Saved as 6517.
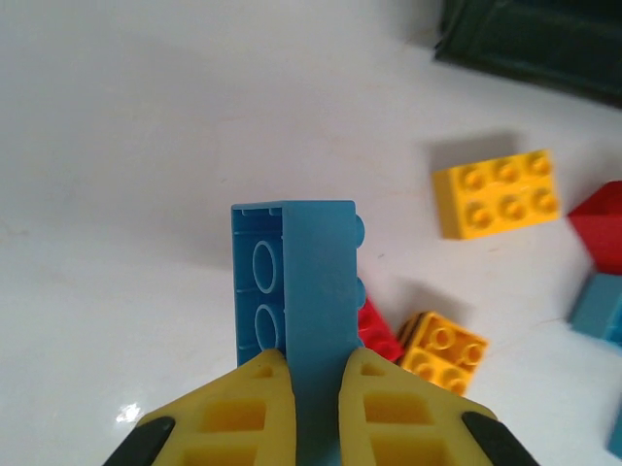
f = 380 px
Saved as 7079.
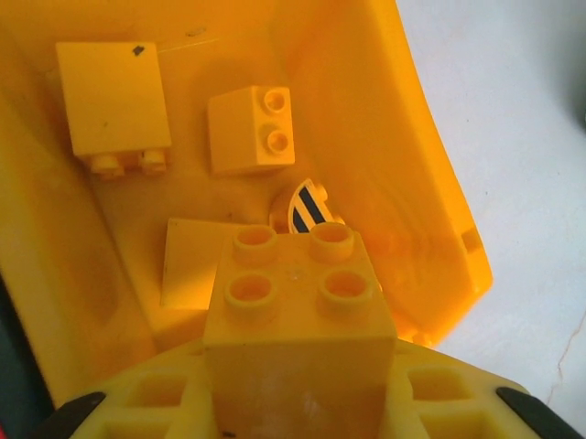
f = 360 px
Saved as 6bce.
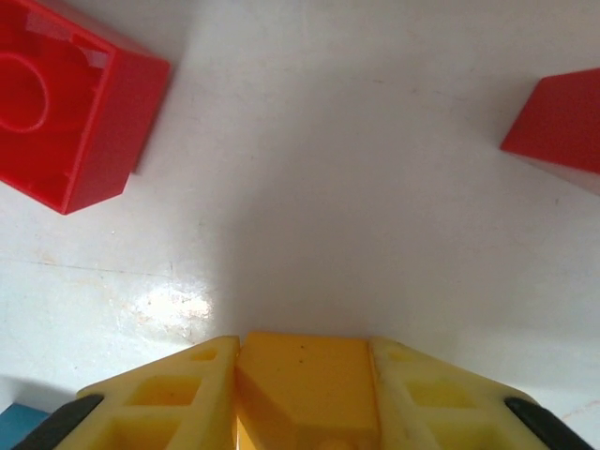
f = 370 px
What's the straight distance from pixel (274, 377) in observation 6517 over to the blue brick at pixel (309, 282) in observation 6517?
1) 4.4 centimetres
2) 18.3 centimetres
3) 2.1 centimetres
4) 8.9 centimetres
3
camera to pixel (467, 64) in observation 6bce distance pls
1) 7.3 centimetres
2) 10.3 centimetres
1
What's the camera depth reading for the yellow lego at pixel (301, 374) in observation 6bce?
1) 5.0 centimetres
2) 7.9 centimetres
2
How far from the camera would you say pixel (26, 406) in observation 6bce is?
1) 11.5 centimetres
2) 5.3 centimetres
1
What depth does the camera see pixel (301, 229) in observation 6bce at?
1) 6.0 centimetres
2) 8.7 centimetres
2
